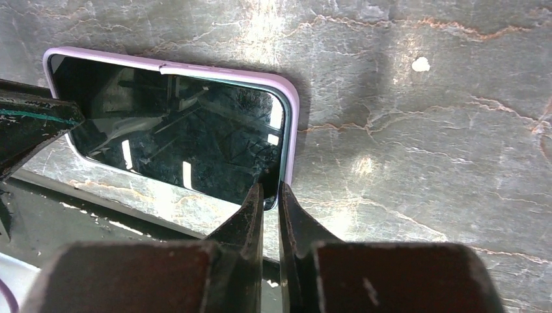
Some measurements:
The camera depth at pixel (312, 237) is 80 mm.
The z-distance from the camera to pixel (208, 113) is 146 mm.
The Euclidean distance from pixel (334, 74) to pixel (208, 113) measures 66 mm.
The range from the camera to pixel (89, 50) is 157 mm.
A string stretched from pixel (342, 134) to pixel (89, 50) would measure 148 mm.
